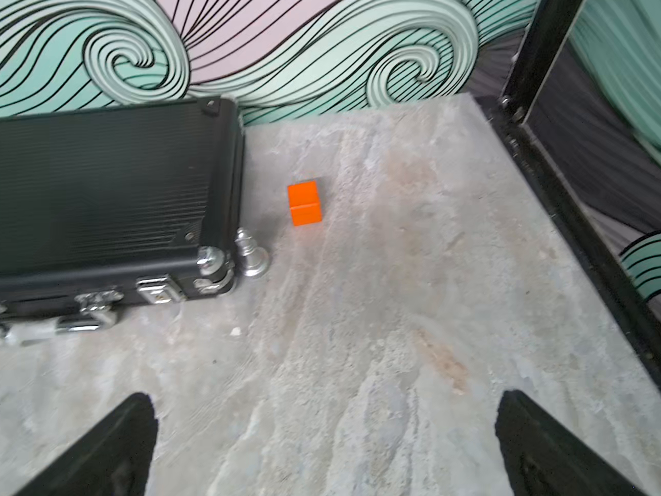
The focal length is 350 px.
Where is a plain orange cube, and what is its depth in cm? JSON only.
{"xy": [305, 203], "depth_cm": 33.9}
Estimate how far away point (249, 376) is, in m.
0.279
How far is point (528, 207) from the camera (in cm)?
37.3
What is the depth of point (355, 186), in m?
0.390
